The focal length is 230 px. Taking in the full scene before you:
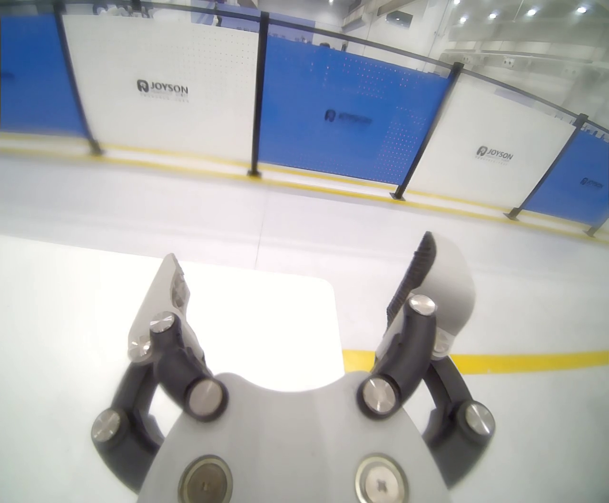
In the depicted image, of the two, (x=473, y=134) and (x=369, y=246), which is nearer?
(x=369, y=246)

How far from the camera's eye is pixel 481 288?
1.497 metres

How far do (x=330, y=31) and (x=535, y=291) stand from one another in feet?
7.805

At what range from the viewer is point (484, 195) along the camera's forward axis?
2.377 metres

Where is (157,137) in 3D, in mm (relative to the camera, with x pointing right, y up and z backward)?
(-1272, 920, -1943)

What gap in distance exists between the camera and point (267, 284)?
46.8cm

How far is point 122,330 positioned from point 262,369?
23.0cm

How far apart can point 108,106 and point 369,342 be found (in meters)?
2.593

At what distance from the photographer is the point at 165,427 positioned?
0.271m

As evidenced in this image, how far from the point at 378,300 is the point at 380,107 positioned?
5.002ft

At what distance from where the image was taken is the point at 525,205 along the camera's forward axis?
8.017 ft

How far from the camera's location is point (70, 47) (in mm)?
1466

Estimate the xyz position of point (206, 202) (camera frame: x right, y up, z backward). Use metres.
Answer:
(-0.708, 0.297, -1.673)

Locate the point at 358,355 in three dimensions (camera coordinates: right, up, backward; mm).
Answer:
(257, -525, -1059)

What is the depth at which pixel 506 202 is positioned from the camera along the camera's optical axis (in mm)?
2429

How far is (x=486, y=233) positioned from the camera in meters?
2.039

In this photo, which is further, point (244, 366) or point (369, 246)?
point (369, 246)

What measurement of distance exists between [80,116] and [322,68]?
6.763 ft

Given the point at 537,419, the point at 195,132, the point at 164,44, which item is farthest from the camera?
the point at 195,132

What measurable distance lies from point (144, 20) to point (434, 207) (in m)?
2.759

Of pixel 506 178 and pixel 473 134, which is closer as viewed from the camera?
pixel 473 134

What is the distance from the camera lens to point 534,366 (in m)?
1.135

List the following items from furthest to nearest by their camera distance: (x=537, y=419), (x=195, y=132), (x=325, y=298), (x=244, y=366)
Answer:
(x=195, y=132)
(x=537, y=419)
(x=325, y=298)
(x=244, y=366)
